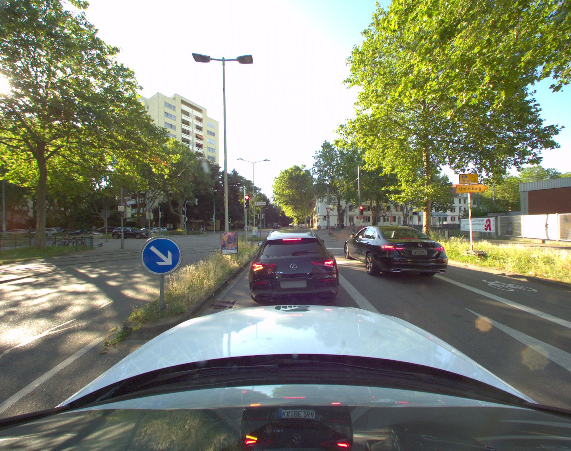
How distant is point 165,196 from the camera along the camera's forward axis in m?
47.1

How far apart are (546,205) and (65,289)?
32.2 m

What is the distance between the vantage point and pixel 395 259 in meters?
5.30

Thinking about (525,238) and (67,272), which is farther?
(525,238)

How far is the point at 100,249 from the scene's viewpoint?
51.1ft

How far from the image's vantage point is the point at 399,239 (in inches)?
218

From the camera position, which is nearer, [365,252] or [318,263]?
[318,263]

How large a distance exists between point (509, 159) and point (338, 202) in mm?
32553

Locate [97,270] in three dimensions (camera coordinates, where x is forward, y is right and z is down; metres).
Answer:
(8.21, -7.37, 1.74)

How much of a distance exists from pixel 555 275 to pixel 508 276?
88 cm

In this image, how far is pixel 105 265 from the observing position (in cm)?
927

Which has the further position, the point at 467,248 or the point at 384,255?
the point at 467,248

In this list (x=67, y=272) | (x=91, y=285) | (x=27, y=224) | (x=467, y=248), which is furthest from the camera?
(x=27, y=224)

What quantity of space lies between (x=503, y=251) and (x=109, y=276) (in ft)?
49.0

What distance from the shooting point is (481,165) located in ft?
50.6

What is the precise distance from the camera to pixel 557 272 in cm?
559

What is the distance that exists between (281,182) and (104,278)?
60.6 m

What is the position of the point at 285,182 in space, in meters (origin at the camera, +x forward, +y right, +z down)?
(63.55, -1.15, -12.15)

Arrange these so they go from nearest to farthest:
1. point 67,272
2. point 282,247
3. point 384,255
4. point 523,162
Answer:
point 282,247, point 384,255, point 67,272, point 523,162

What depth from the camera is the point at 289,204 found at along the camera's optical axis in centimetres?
6460

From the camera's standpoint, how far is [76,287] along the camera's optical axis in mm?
5810

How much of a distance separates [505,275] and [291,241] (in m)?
6.73

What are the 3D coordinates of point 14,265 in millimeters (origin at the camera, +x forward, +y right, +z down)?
(9584, -12331, 1833)
